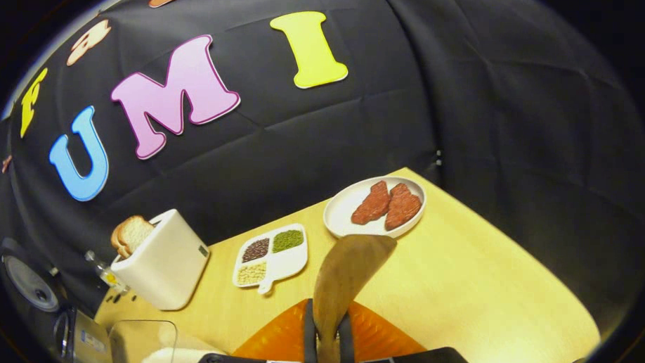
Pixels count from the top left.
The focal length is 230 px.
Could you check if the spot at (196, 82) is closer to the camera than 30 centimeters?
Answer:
No.
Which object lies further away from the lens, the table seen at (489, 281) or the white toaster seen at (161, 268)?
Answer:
The white toaster is deeper.
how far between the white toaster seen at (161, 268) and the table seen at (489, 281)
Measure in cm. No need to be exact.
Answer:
It's about 53 centimeters.
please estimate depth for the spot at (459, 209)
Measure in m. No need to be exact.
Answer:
0.34 meters.
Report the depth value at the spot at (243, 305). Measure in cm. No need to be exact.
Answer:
30 centimeters or so.
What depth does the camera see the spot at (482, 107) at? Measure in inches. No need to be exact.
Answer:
Looks like 20 inches.
